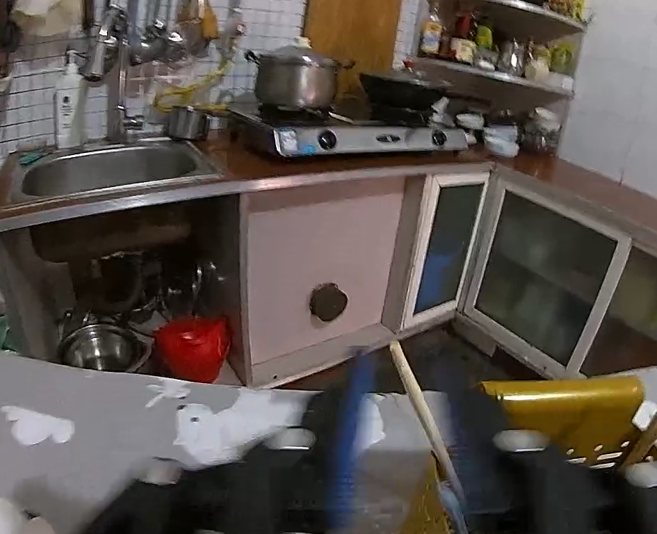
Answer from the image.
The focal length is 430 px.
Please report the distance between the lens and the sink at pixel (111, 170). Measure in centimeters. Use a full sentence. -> The sink at pixel (111, 170) is at a depth of 94.0 centimetres.
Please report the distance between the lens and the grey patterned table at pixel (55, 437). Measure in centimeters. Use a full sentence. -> The grey patterned table at pixel (55, 437) is at a depth of 30.0 centimetres.
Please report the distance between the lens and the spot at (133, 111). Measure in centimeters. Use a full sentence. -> The spot at (133, 111) is at a depth of 117.3 centimetres.
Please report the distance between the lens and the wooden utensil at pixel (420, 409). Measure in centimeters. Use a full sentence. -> The wooden utensil at pixel (420, 409) is at a depth of 18.4 centimetres.
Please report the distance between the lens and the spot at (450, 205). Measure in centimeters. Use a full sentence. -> The spot at (450, 205) is at a depth of 137.5 centimetres.
